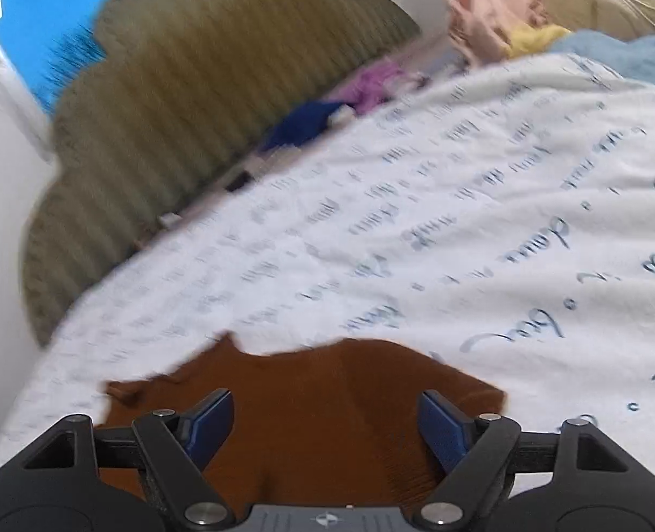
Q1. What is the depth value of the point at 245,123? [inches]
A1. 49.6 inches

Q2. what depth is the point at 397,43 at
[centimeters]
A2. 170.2 centimeters

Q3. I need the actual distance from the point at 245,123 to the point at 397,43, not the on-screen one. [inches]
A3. 37.8 inches

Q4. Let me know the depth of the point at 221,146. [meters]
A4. 1.215 meters

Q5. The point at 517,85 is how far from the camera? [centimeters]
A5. 38.0 centimeters

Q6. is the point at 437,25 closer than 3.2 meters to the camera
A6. Yes

